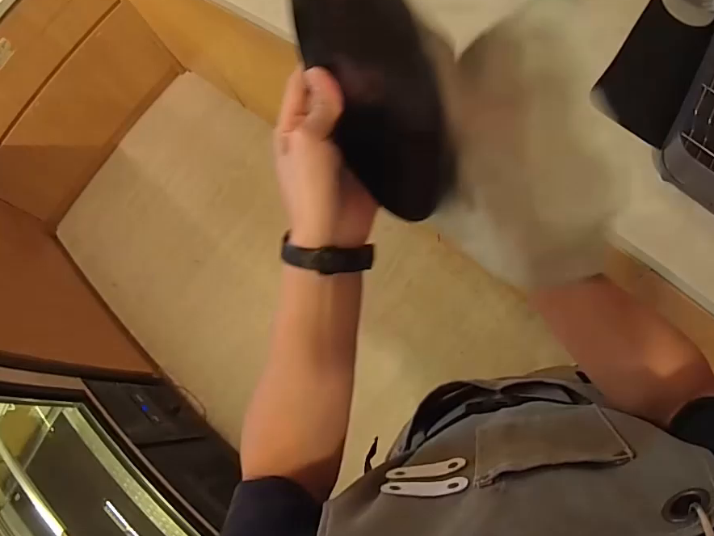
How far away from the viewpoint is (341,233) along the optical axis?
35.3 centimetres

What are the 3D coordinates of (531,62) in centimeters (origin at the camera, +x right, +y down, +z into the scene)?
(10.9, -12.7, 27.8)

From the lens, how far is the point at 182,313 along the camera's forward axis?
1696 millimetres

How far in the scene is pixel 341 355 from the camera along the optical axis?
15.37 inches

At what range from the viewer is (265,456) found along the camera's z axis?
39.3 cm

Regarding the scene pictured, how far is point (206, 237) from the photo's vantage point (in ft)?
5.624

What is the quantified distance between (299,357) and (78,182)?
75.60 inches

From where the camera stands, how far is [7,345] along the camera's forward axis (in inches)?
49.32

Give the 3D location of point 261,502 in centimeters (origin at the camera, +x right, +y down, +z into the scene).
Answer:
(-8.1, 20.0, 38.3)

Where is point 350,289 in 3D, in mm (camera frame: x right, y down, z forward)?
(-5, 17, 379)

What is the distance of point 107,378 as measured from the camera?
128.6cm

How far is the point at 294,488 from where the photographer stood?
388 mm

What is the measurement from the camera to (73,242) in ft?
6.113
